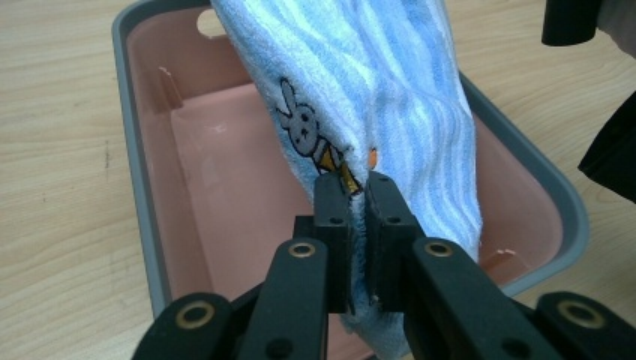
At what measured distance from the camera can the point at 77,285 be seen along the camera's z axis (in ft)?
0.675

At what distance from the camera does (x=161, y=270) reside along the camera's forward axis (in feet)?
0.425

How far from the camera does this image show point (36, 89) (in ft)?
0.983

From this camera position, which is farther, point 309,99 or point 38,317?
point 38,317

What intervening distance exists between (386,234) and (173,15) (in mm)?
250

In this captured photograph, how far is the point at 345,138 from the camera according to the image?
99 millimetres

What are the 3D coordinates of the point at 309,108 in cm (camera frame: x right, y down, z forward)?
(-0.3, -2.3, 10.3)

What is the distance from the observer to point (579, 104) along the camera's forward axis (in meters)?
0.332

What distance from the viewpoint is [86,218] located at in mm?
232

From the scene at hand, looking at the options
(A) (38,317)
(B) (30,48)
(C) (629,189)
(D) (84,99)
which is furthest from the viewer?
(B) (30,48)

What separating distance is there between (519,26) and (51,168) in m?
0.524

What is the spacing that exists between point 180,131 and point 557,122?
35.2 cm

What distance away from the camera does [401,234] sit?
0.260 feet

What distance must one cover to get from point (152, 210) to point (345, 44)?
4.21 inches

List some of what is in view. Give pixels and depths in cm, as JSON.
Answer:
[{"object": "tub", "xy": [186, 186], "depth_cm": 24.5}]

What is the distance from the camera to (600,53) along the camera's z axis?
38.6cm

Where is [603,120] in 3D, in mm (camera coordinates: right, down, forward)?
(282, -59, 319)

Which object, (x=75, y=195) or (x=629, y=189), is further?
(x=75, y=195)
